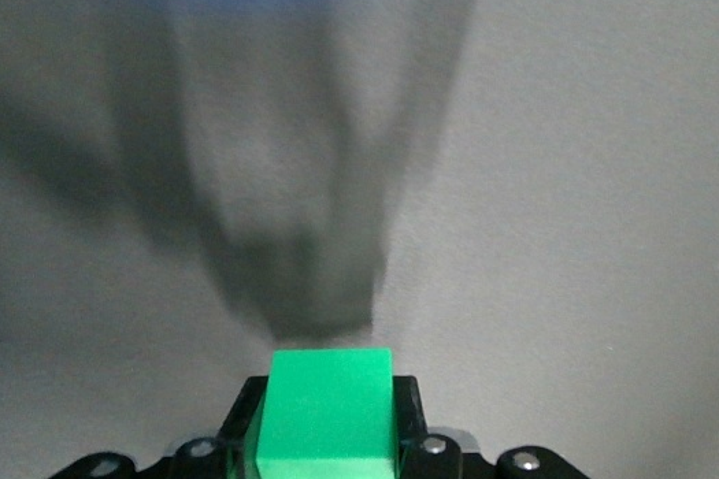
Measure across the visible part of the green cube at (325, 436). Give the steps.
Real size ≈ 3.4 cm
Endpoints: (257, 437), (395, 435)
Apparent size = √((395 − 257)² + (437 − 435)²) = 138 px
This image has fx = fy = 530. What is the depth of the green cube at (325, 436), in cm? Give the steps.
Depth = focal length × real size ÷ apparent size = 530 × 3.4 ÷ 138 = 13.1 cm
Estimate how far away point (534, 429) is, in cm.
23.1
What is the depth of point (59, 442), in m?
0.201
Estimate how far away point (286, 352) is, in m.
0.150
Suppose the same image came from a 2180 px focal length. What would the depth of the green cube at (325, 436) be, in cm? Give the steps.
Depth = focal length × real size ÷ apparent size = 2180 × 3.4 ÷ 138 = 53.7 cm
